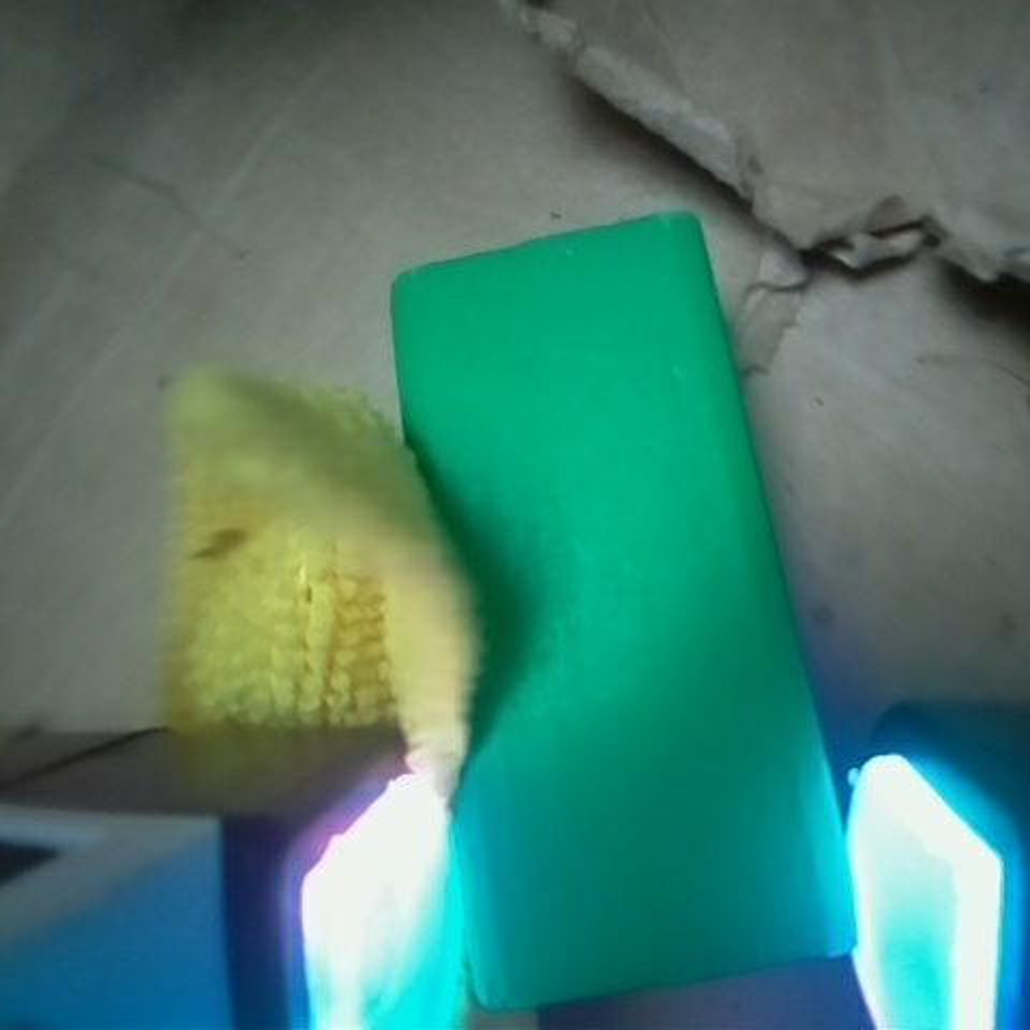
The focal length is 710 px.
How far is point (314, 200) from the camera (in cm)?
8.5
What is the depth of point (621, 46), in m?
0.07
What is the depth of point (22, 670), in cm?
7.8
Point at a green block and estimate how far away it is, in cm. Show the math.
Location: (610, 623)
Edges: (548, 239), (669, 984)
Size in pixels = √((669 - 548)² + (984 - 239)²) = 755 px
Real size ≈ 6.8 cm
Distance from the camera = focal length · real size / size in pixels = 710 · 6.8 / 755 = 6.4 cm
